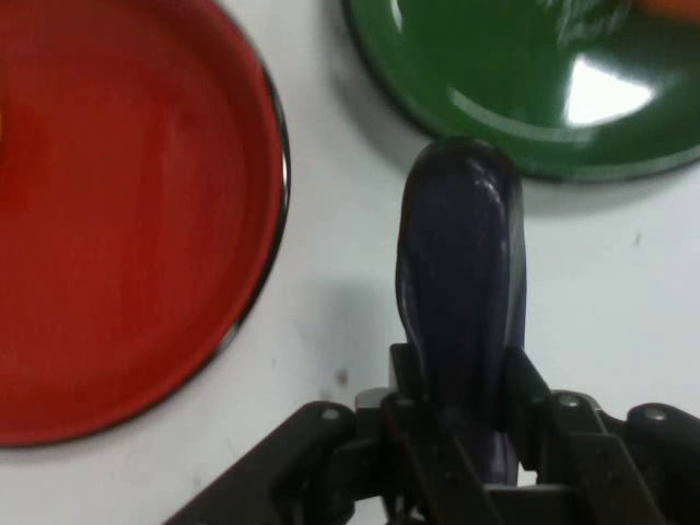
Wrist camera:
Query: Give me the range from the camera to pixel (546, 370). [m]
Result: About 0.316 m.
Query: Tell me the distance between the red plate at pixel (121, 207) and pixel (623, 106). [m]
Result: The distance is about 0.249 m.
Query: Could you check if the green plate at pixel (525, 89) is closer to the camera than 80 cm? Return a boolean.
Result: true
